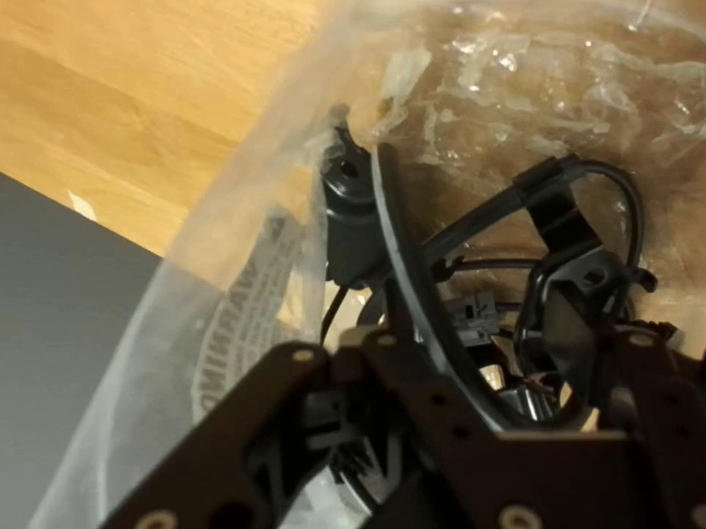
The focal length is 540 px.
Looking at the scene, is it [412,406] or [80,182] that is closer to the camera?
[412,406]

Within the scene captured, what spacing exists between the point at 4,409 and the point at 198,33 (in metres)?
0.54

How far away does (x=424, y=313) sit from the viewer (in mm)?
144

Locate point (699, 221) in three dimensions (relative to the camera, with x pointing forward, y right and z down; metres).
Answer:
(0.165, 0.110, -0.014)

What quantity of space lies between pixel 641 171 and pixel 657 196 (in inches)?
0.40

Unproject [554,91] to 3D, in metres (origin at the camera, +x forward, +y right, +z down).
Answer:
(0.164, 0.063, -0.054)

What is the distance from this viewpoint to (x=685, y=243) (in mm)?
172

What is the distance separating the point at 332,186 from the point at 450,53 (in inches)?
2.36

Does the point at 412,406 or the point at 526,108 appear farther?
the point at 526,108

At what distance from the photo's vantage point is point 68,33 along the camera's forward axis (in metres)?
0.29

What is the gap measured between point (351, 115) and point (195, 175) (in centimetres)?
13.3

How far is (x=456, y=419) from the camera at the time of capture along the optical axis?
9.0 centimetres

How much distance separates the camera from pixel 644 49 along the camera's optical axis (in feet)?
0.47

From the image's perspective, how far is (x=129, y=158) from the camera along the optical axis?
0.34 meters

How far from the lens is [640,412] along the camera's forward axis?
89 millimetres

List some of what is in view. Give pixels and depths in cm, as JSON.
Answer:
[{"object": "grey connector", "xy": [473, 318], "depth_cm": 21.8}]

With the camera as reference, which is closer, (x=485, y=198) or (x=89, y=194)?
(x=485, y=198)

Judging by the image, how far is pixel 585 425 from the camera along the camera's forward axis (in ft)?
0.46
